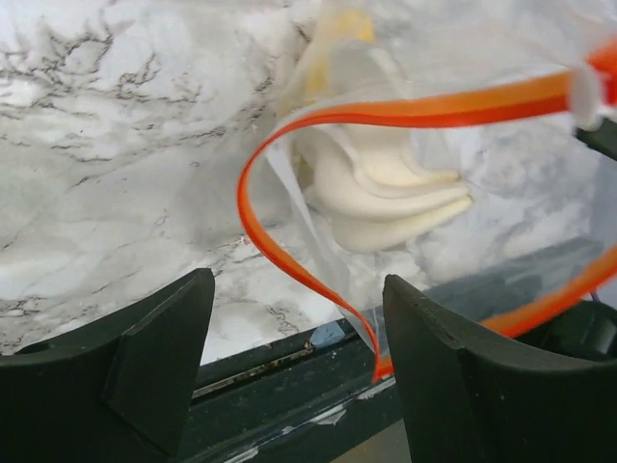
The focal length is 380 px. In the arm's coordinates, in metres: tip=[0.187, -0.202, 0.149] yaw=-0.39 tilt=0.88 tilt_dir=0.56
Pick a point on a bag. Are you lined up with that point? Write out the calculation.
Bag: pixel (485, 182)
Spot straight below the gripper: (187, 231)
Offset right in the image ≈ 0.353 m
Offset up in the image ≈ 0.020 m
Image right, in the arm's axes = (cos(yaw), sin(yaw)) = (cos(-0.39), sin(-0.39)) = (0.925, -0.380)
Image up, in the arm's axes = (-sin(yaw), cos(yaw)) = (0.380, 0.925)
Move = offset right × image right + offset up × image up = 0.353 × (0.925, -0.380) + 0.020 × (0.380, 0.925) = (0.334, -0.116) m
Goal = tip + move = (0.187, -0.202) + (0.334, -0.116) = (0.521, -0.318) m
Length of the move = √(0.334² + (-0.116)²) = 0.354 m
Lined up (within 0.02 m)? 0.354 ≥ 0.02, so no
